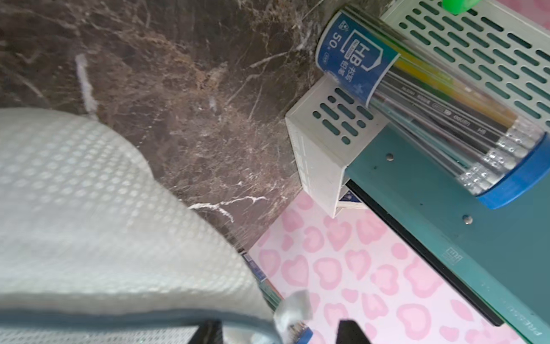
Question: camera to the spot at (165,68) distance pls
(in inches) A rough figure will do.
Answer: 7 inches

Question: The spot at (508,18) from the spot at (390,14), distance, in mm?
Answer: 125 millimeters

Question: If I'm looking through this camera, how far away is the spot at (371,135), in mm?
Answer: 300 millimeters

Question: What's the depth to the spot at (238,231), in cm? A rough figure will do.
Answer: 48 centimeters

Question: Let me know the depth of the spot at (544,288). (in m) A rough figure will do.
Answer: 0.24 meters

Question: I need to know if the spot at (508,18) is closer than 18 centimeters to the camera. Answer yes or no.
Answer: no

